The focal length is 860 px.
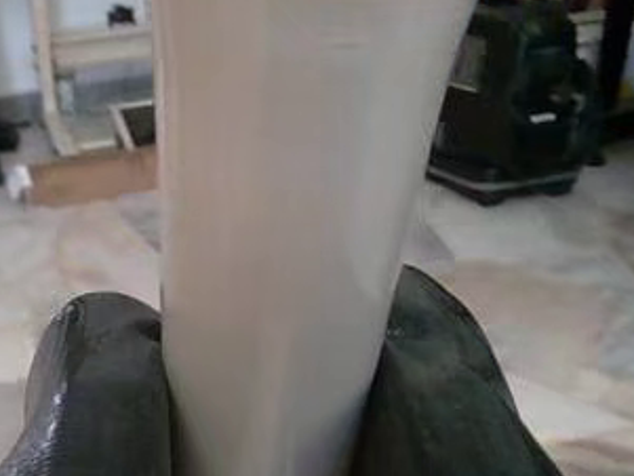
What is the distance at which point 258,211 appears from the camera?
0.217 ft

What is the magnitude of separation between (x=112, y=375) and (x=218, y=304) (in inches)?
0.57

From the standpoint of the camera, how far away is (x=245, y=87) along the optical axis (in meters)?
0.062

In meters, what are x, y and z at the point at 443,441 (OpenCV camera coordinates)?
(0.011, 0.017, 0.075)

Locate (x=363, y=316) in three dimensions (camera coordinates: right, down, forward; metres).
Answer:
(0.004, 0.007, 0.075)

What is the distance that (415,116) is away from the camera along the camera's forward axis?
67 millimetres

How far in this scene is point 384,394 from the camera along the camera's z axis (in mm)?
83

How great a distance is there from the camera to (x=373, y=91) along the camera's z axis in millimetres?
63

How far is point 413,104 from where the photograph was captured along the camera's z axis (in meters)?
0.066

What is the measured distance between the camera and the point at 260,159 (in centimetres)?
6.4

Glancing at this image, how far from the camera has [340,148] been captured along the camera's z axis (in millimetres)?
64

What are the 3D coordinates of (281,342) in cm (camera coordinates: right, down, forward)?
(-0.3, 0.9, 7.3)

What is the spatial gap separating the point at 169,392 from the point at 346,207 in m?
0.027

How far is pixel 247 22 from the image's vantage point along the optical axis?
60 millimetres
